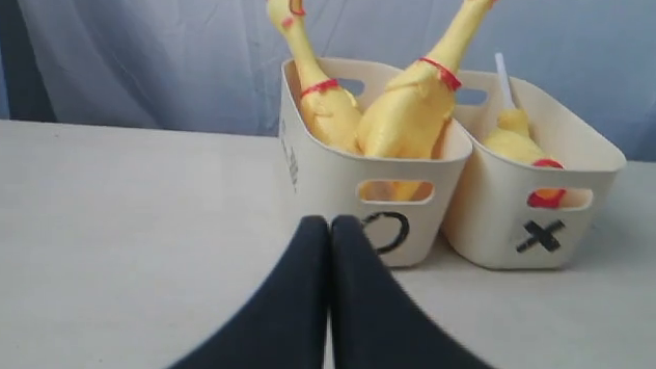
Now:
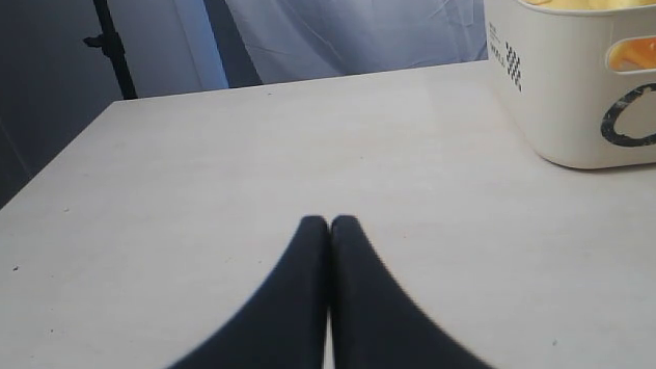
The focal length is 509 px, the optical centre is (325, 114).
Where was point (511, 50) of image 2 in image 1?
[293, 155]
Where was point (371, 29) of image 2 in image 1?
[179, 77]
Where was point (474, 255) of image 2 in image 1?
hidden
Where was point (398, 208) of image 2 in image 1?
[167, 293]
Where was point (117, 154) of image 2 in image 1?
out of view
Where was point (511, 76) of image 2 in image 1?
[291, 175]
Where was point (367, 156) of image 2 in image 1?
[149, 230]
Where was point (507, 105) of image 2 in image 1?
[283, 194]
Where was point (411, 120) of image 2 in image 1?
[199, 192]
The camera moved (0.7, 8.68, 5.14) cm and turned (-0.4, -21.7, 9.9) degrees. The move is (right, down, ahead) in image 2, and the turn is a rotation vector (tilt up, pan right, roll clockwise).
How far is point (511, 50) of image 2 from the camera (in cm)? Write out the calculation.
In image 1: (293, 155)
Lens distortion: small
With the camera's turn undone = (293, 155) rotated by (0.4, 21.7, -9.9) degrees = (498, 141)
Parallax in y = 141 − 50 = 91 px
Pixels from centre = 141 − 114 = 27 px
Depth = (focal length × move down − pixels from centre × move ahead) ÷ parallax = (509 × 8.68 − 27 × 5.14) ÷ 91 = (4418.12 − 138.78) ÷ 91 = 4279.34 ÷ 91 = 47.0 cm
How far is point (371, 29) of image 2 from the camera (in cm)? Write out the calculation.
In image 1: (179, 77)
Lens distortion: small
With the camera's turn undone = (179, 77) rotated by (0.4, 21.7, -9.9) degrees = (370, 83)
Parallax in y = 83 − 29 = 54 px
Pixels from centre = 83 − 114 = -31 px
Depth = (focal length × move down − pixels from centre × move ahead) ÷ parallax = (509 × 8.68 − (-31) × 5.14) ÷ 54 = (4418.12 − (-159.34)) ÷ 54 = 4577.46 ÷ 54 = 84.8 cm
